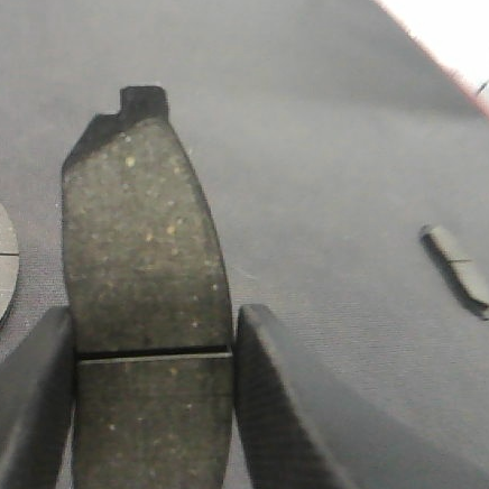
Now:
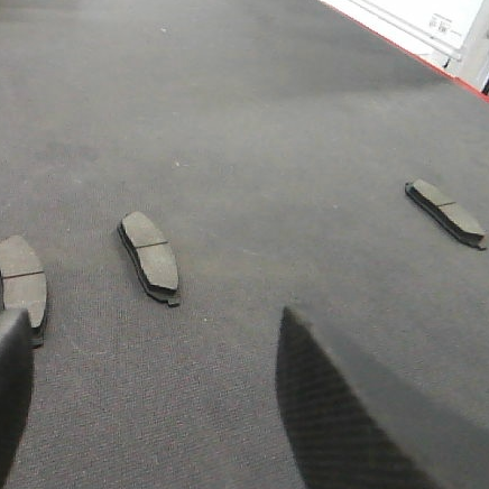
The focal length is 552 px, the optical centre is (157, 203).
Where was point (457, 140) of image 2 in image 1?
[483, 187]
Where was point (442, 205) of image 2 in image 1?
[456, 261]
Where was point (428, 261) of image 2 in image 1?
[428, 322]
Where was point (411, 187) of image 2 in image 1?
[428, 233]
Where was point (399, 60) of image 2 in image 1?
[444, 81]
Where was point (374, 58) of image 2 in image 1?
[418, 73]
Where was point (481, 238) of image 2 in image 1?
[488, 307]
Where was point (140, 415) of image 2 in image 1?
hidden
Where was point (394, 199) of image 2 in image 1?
[408, 241]
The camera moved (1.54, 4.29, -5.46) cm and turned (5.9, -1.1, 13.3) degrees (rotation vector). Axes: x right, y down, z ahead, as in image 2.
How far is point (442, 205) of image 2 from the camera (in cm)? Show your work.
In image 1: (456, 261)
Lens distortion: small
Without the rotation = (456, 261) rotated by (-5.9, 1.1, -13.3) degrees = (485, 246)
Disparity in x = 485 - 442 = 43 px
Pixels from centre = 485 - 157 = 328 px
Depth = (focal length * move right - pixels from centre * move ahead) / disparity = (552 * 1.54 - 328 * (-5.46)) / 43 = (850.08 - (-1790.88)) / 43 = 2640.96 / 43 = 61.4 cm
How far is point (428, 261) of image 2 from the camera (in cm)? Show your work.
In image 1: (428, 322)
Lens distortion: small
Without the rotation = (428, 322) rotated by (-5.9, 1.1, -13.3) degrees = (475, 314)
Disparity in y = 314 - 261 = 53 px
Pixels from centre = 314 - 203 = 111 px
Depth = (focal length * move down - pixels from centre * move ahead) / disparity = (552 * 4.29 - 111 * (-5.46)) / 53 = (2368.08 - (-606.06)) / 53 = 2974.14 / 53 = 56.1 cm
